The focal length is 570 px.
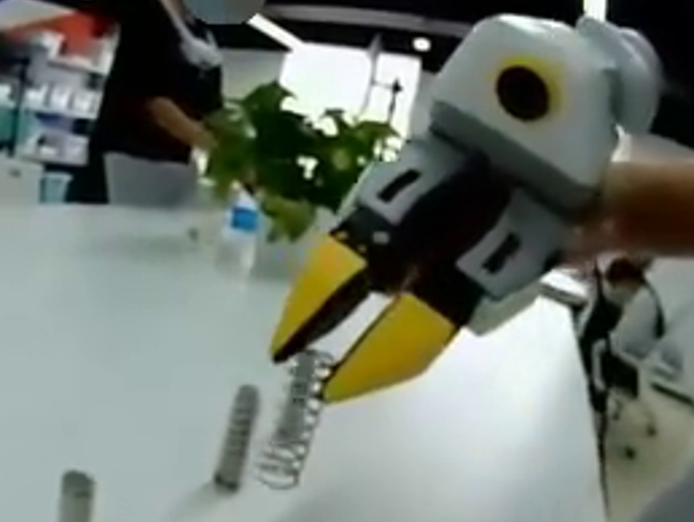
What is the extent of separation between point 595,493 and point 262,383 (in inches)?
11.41

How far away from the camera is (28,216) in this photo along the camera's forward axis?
103.5 cm

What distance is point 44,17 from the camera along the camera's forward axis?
449.2 centimetres

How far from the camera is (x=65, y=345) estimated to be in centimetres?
41.2

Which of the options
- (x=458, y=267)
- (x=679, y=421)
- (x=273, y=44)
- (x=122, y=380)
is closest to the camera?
(x=458, y=267)

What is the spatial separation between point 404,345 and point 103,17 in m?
5.83

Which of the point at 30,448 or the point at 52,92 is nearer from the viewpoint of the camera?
the point at 30,448

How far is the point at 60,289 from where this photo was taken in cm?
56.7

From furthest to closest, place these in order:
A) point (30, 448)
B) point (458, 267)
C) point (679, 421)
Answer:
point (679, 421), point (30, 448), point (458, 267)

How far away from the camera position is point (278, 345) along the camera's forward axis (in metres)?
0.18

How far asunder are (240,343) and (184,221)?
96.7 cm

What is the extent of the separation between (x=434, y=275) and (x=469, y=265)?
0.01m

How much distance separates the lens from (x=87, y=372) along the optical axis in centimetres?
37.6

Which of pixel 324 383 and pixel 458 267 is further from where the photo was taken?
pixel 458 267

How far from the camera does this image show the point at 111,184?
1.47 metres

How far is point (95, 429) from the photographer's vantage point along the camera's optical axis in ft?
0.99

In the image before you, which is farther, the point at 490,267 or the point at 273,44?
the point at 273,44

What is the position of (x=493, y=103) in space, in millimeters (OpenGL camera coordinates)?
(60, 65, -221)

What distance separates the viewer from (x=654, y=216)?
29.0cm

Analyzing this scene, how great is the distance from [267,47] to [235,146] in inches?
200.12

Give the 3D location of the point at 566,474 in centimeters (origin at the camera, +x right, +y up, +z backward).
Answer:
(18.9, -16.6, -42.8)

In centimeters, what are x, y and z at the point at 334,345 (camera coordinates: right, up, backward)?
(-1.3, -9.2, -61.6)

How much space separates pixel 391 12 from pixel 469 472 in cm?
498.6
